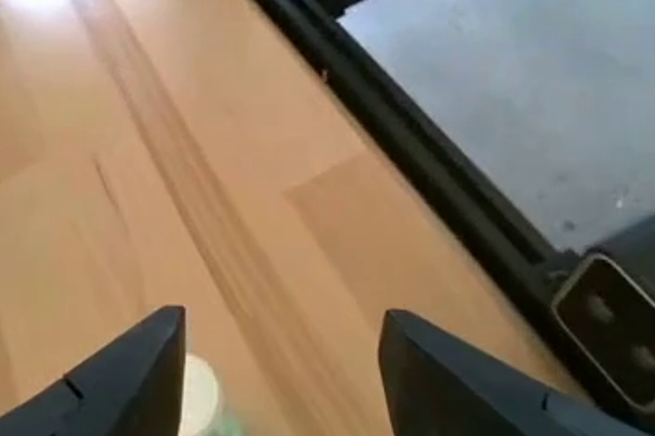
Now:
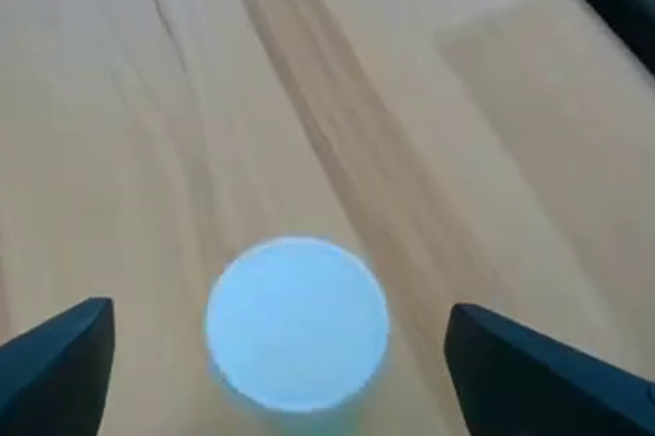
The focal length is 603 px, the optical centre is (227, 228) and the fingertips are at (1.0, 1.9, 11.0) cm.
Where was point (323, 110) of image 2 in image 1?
[216, 248]
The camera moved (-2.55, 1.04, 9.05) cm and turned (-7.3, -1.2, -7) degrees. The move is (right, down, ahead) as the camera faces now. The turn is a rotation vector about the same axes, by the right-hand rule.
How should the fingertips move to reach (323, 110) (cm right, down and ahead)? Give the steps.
Same point in image 1: (216, 248)
Lens distortion: small
With the camera's turn undone = (216, 248) rotated by (7.3, 1.2, 7) degrees = (231, 170)
Shift in x = 231 - 323 = -92 px
Pixels from centre = 231 - 227 = 4 px
Depth = (focal length · move right - pixels from centre · move ahead) / shift = (603 · (-2.55) - 4 · 9.05) / (-92) = (-1537.65 - 36.2) / (-92) = -1573.85 / (-92) = 17.1 cm
Right of the camera = (x - centre x) · depth / focal length = (323 - 227) · 17.1 / 603 = 2.7 cm
Down from the camera = (y - centre y) · depth / focal length = (110 - 228) · 17.1 / 603 = -3.3 cm
Offset = (right, down, depth) - fingertips = (2.7, -3.3, 17.1) - (1.0, 1.9, 11.0) = (1.7, -5.2, 6.1) cm
If I closed now, would that point be between the fingertips? no
